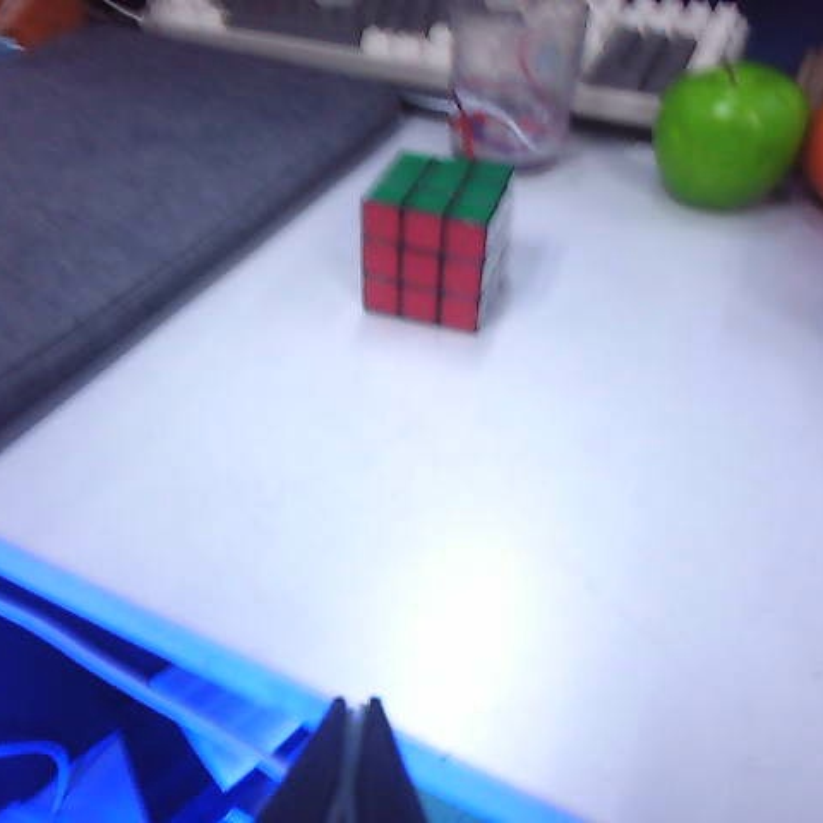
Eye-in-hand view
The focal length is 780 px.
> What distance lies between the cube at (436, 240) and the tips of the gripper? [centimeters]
26.2cm
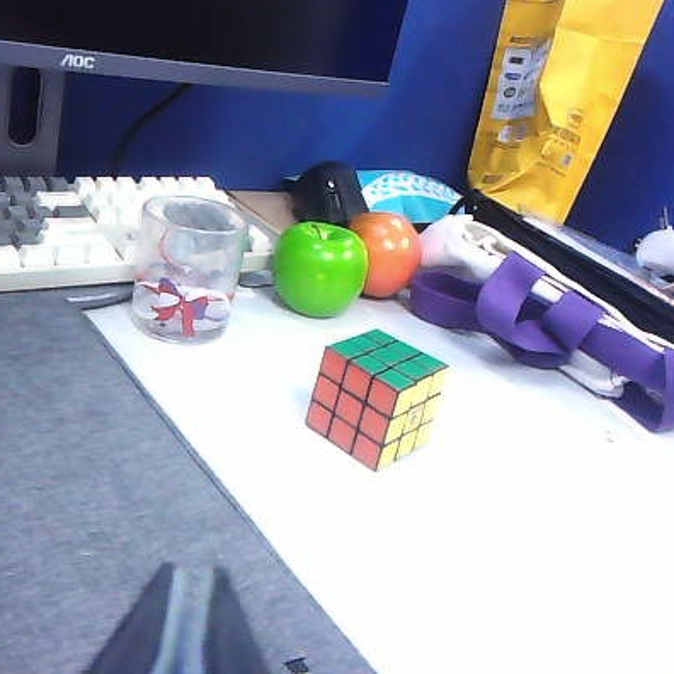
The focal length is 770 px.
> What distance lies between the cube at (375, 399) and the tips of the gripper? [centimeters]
36.1cm
